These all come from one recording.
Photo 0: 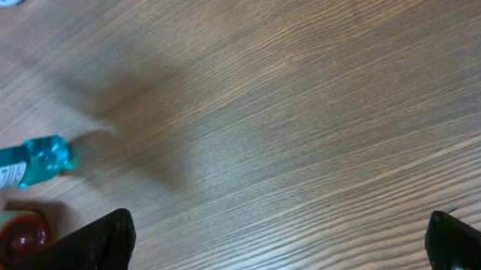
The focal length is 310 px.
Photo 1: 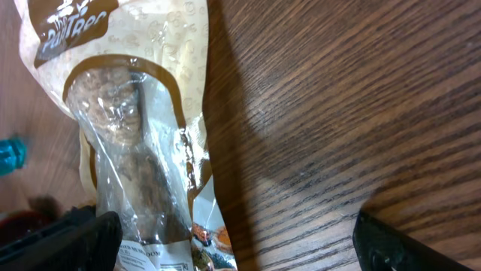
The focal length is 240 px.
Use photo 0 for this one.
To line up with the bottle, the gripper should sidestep left.
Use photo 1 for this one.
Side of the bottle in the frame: left.
